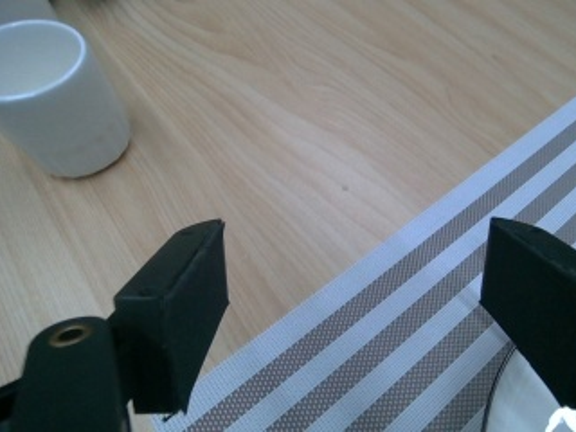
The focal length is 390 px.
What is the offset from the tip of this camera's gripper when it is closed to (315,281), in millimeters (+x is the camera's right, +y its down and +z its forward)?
(-3, 28, 104)

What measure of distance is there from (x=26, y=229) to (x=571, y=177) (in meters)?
0.340

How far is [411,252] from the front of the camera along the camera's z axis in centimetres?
22.0

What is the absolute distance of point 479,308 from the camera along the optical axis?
0.665 feet

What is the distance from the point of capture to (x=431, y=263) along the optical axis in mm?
217

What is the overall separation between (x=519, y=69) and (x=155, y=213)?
0.959 ft

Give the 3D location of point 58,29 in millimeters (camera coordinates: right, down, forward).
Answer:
(-124, -101, 222)

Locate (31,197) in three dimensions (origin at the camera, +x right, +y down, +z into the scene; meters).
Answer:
(-0.154, -0.011, 0.248)

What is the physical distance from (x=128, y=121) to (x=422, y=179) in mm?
202

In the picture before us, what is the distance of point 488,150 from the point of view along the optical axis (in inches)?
10.07

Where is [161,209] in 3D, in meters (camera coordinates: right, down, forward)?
(-0.075, -0.004, 0.241)

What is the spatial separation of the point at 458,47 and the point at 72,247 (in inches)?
12.39

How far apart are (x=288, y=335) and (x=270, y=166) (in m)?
0.108

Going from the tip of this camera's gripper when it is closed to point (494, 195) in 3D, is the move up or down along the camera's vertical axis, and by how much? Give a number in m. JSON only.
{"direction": "up", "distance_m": 0.022}

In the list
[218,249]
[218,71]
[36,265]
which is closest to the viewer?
[218,249]

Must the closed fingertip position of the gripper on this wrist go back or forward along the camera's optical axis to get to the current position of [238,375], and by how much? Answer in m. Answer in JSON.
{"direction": "forward", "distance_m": 0.081}

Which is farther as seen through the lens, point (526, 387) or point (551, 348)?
point (526, 387)

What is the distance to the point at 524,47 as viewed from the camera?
30.9 cm

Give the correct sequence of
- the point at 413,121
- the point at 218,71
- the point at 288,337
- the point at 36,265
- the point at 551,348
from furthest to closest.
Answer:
the point at 218,71 > the point at 413,121 > the point at 36,265 > the point at 288,337 > the point at 551,348

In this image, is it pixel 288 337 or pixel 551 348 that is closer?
pixel 551 348

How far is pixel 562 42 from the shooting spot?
0.311m

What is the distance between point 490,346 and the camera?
19.3 cm

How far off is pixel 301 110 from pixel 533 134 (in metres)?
0.165

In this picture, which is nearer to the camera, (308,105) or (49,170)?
(49,170)

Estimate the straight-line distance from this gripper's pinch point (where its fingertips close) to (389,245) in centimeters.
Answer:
12.0

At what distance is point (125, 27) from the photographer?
0.330 metres

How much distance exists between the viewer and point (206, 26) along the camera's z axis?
32.9cm
